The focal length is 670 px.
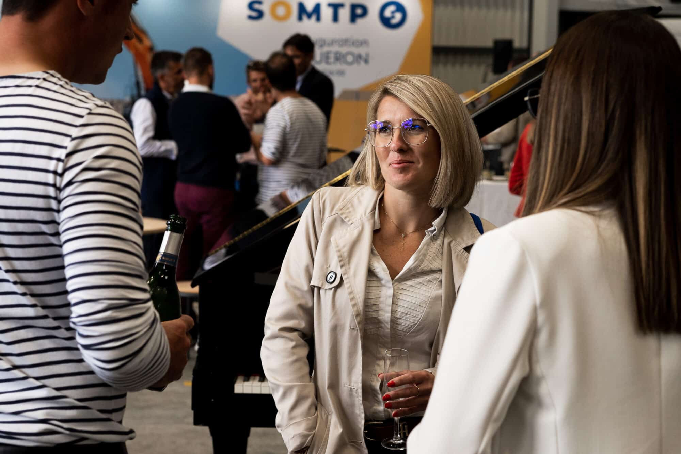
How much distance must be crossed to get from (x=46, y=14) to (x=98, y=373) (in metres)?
0.51

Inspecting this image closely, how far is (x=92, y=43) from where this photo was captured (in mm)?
999

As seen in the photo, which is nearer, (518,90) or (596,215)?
(596,215)

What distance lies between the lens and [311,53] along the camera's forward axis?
566 cm

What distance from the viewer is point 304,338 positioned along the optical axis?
1.76m

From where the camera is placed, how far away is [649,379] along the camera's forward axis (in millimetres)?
881

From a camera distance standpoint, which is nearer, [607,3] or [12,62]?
[12,62]

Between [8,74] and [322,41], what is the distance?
6877 mm

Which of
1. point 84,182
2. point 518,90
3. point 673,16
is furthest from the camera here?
point 673,16

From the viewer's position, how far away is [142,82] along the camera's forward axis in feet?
23.9

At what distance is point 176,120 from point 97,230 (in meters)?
3.99

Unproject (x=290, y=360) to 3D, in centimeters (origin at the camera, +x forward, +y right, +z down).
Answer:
(167, -12, 33)

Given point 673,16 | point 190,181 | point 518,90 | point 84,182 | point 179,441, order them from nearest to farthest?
point 84,182, point 518,90, point 179,441, point 190,181, point 673,16

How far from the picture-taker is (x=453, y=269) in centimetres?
170

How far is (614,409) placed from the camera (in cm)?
87

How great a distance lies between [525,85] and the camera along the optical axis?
198 centimetres

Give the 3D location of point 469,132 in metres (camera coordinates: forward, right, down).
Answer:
(1.78, 0.34, -0.25)

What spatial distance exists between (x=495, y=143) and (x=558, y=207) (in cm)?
480

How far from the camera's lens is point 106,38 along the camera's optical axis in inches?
39.9

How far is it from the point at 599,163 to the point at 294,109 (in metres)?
3.88

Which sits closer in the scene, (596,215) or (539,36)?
(596,215)

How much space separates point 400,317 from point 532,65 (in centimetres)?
90

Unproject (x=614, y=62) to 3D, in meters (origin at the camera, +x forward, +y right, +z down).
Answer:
(0.90, 0.37, -0.22)
